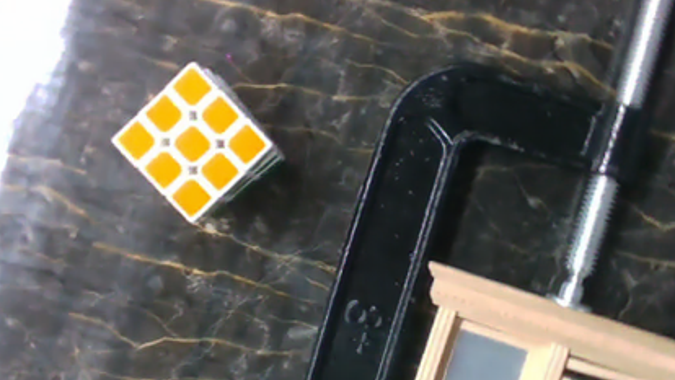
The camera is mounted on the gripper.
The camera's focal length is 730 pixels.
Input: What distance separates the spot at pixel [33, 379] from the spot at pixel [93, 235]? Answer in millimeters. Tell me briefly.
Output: It's about 87 millimeters.
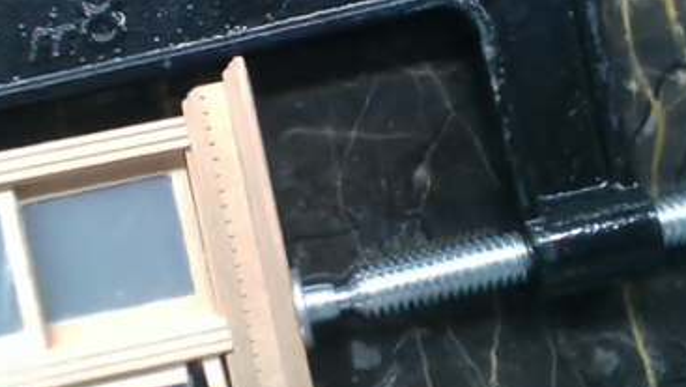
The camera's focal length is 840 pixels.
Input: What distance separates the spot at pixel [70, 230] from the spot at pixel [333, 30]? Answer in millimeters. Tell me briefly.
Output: It's about 102 millimeters.
